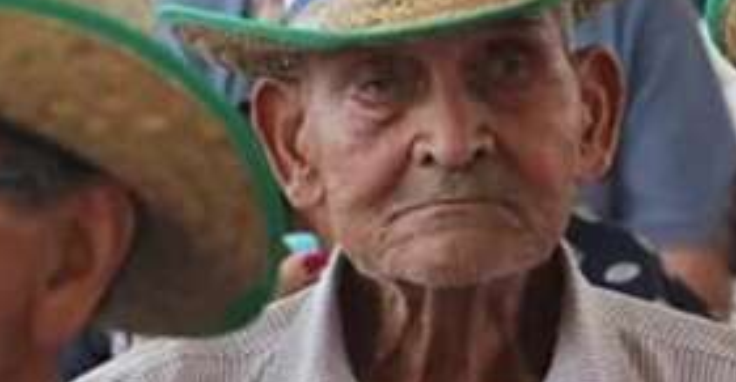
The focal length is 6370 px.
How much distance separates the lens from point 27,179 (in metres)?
4.05

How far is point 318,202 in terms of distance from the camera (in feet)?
18.9

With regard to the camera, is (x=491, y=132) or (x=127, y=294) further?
(x=491, y=132)

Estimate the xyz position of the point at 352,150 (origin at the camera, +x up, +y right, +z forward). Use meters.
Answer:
(0.04, -0.01, 5.53)

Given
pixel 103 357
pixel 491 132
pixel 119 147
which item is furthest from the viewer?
pixel 103 357

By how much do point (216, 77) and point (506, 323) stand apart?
1.81 meters

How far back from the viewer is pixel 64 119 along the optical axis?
401 centimetres

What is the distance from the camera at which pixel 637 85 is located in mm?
7529

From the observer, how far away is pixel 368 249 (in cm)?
554

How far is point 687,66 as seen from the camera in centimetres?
751

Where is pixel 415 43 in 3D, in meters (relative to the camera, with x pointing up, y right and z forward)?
(0.13, 0.04, 5.49)

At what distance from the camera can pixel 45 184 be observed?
4069 millimetres

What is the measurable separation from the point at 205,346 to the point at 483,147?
320mm

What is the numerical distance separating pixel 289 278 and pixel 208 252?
1838 millimetres

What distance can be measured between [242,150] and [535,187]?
1358 mm

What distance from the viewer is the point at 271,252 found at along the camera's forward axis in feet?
14.0

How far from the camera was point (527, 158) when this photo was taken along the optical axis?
17.9ft

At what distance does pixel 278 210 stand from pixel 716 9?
91cm

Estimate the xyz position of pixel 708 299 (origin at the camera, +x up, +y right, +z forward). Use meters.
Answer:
(-0.13, 0.39, 7.38)

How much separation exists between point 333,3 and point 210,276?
1.37 meters

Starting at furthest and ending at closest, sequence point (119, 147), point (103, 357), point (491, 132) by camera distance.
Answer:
point (103, 357), point (491, 132), point (119, 147)

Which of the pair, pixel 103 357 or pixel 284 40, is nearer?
pixel 284 40

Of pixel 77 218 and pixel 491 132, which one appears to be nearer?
pixel 77 218
